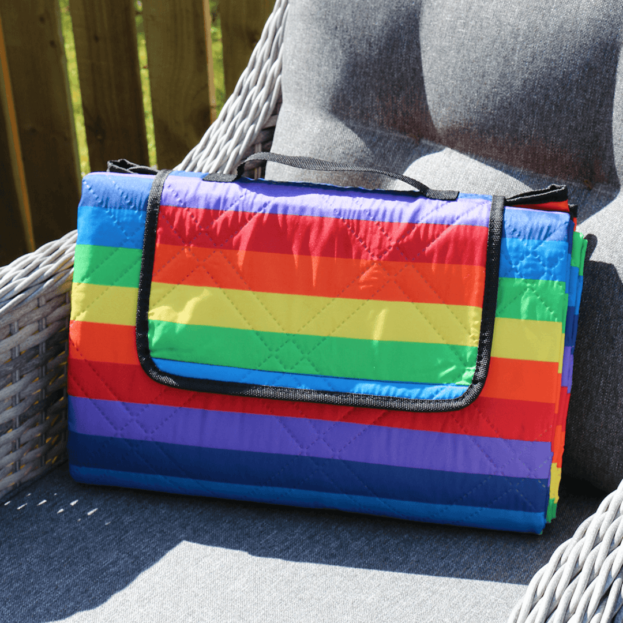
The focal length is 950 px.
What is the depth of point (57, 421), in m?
0.785
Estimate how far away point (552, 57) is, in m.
0.725
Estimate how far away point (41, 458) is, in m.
0.768
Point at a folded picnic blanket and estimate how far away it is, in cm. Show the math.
Location: (326, 348)
Edges: (72, 321), (569, 370)
Size in pixels = sqrt((569 - 72)^2 + (370 - 321)^2) = 499 px
True size ≈ 37.0 cm
Distance = focal length * true size / size in pixels = 950 * 37.0 / 499 = 70.4 cm
